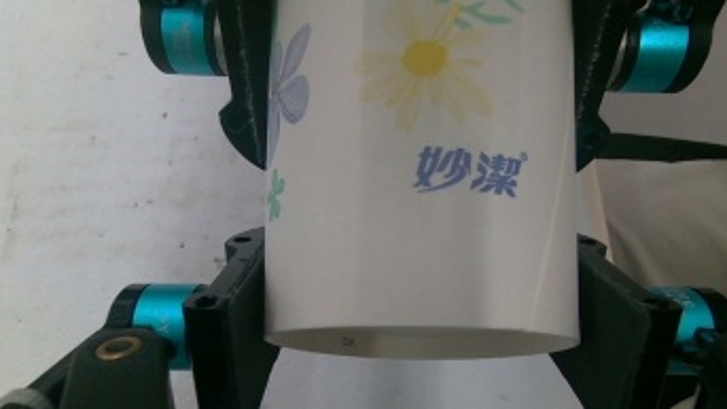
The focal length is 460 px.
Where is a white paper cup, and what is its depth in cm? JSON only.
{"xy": [422, 261], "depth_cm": 6.1}
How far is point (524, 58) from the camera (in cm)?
6.5
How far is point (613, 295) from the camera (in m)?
0.073
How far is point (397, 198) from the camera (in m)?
0.062
